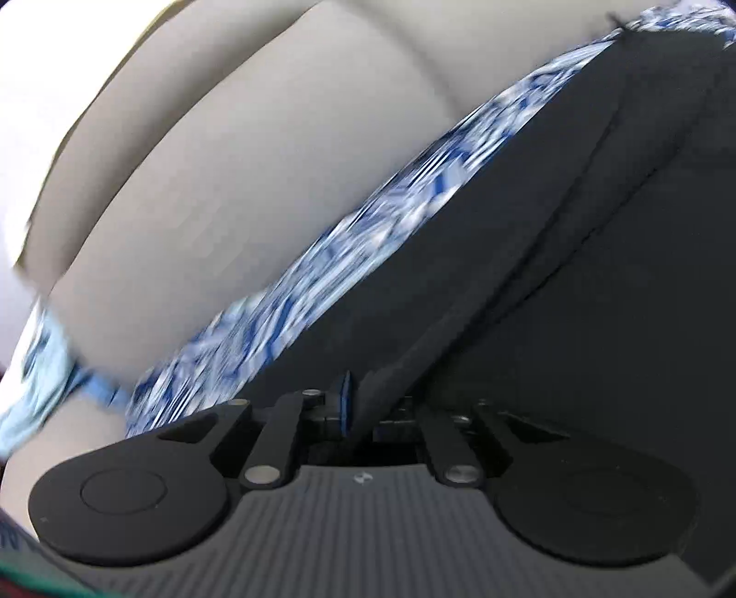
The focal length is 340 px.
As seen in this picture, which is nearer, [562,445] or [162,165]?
[562,445]

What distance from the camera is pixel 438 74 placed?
1.215 ft

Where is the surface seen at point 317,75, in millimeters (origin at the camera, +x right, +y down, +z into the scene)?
(-56, -257, 347)

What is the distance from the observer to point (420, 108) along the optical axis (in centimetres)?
38.1

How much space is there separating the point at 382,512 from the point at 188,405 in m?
0.350

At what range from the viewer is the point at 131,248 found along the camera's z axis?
37.4 cm

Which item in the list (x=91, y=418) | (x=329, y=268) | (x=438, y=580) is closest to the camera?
(x=438, y=580)

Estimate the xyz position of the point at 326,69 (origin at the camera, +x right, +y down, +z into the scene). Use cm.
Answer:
(-4.6, -26.6, 34.7)

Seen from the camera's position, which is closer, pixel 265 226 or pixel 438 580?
pixel 438 580

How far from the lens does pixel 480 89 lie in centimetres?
37.7

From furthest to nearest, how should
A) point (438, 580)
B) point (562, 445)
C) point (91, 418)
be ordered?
point (91, 418) > point (562, 445) > point (438, 580)

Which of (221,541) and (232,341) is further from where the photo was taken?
(232,341)

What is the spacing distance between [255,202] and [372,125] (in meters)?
0.164

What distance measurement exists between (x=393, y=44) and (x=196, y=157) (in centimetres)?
28.3

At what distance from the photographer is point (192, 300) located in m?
0.404

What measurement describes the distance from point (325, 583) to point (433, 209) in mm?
263

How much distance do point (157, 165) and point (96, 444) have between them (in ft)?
1.318

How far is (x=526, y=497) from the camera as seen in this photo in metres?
0.047

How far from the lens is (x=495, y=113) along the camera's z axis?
0.341 m

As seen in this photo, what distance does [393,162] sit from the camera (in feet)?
1.299

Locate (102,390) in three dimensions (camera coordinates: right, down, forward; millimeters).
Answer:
(-422, 157, 419)

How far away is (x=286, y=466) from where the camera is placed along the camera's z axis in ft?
0.193

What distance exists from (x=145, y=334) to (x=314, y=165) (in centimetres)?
32.9
